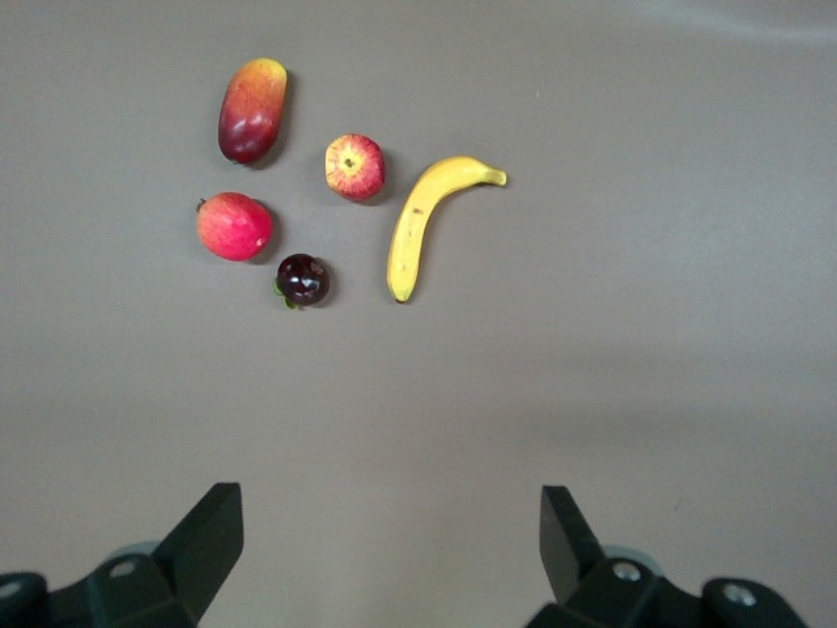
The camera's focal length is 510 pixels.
Input: With the apple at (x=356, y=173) as the fixed target, is the dark red round fruit at (x=301, y=275) moved down or up in the image?
Output: up
Input: To come in line with the stationary gripper, must the dark red round fruit at (x=301, y=275) move to the left? Answer yes or no.
Output: no
Input: In the frame, is the apple right or left of the jaws?
Output: left
